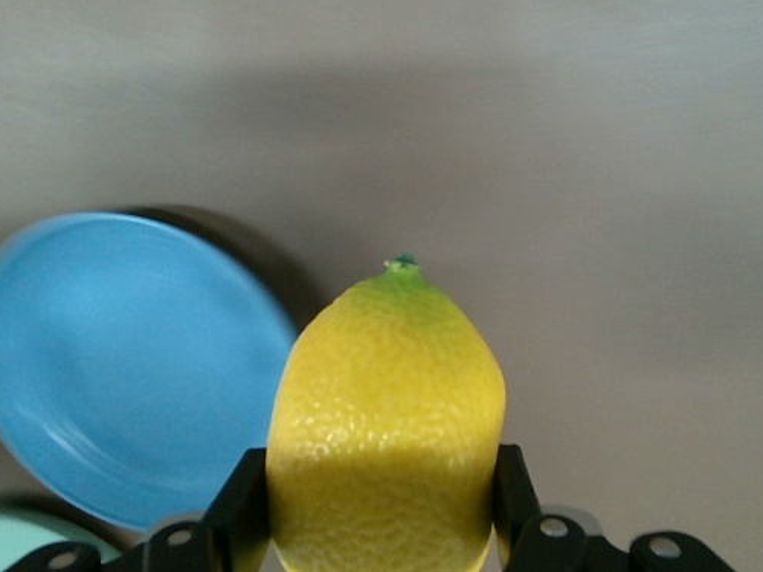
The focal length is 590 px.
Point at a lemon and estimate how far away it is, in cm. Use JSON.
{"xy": [389, 408], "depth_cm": 13.9}
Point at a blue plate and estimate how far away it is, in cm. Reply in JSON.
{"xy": [128, 350], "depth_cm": 33.5}
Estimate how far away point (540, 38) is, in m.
0.268
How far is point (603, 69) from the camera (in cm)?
26.8
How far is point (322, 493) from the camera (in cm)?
13.7
